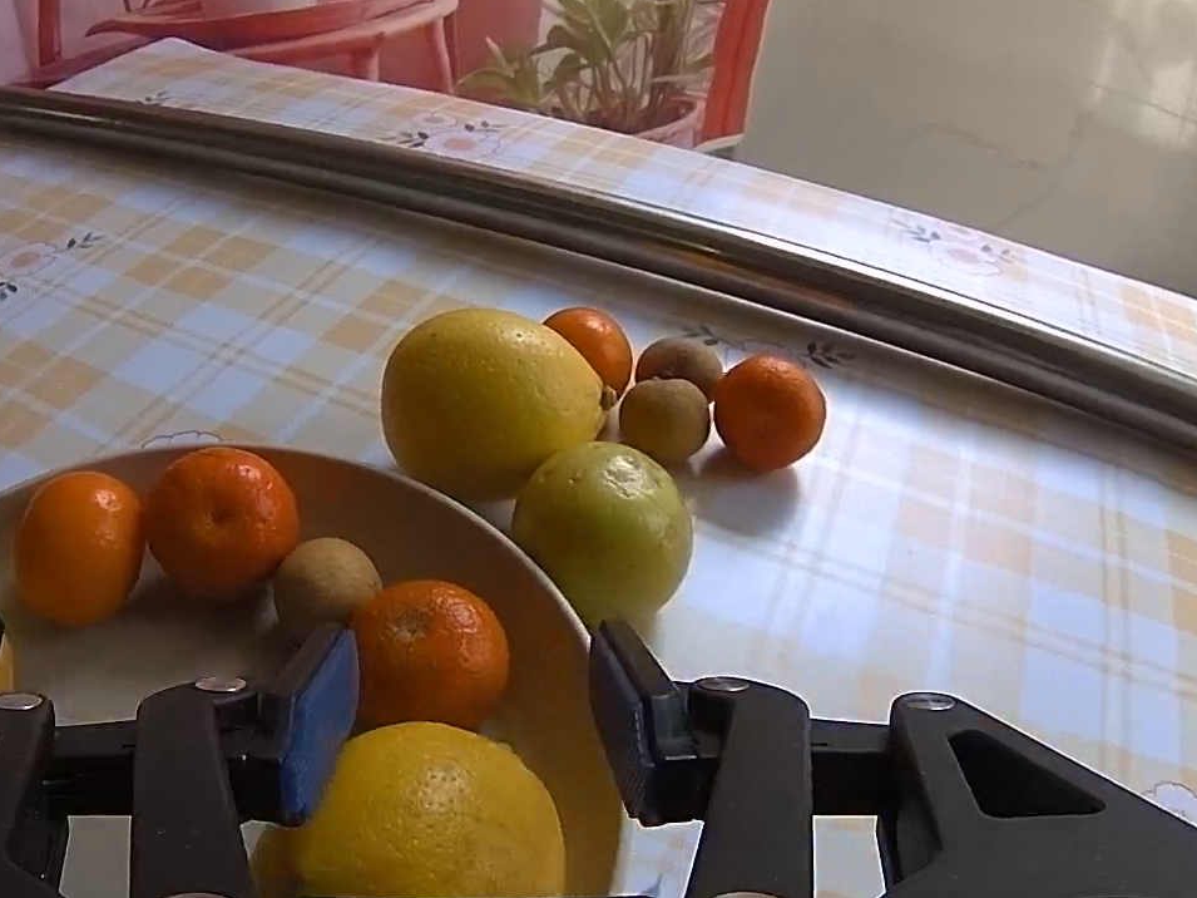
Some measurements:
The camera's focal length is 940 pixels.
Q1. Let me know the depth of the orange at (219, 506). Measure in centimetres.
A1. The camera is 22.5 centimetres from the orange at (219, 506).

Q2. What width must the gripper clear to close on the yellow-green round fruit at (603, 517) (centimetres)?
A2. Somewhere near 3.9 centimetres.

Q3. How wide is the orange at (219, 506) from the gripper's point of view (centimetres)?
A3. 3.8 centimetres or so.

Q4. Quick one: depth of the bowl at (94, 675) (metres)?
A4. The bowl at (94, 675) sits about 0.220 metres away.

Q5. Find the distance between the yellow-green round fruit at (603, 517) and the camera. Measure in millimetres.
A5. Roughly 225 millimetres.

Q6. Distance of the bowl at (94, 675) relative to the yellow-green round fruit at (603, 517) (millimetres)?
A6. 135 millimetres or so.

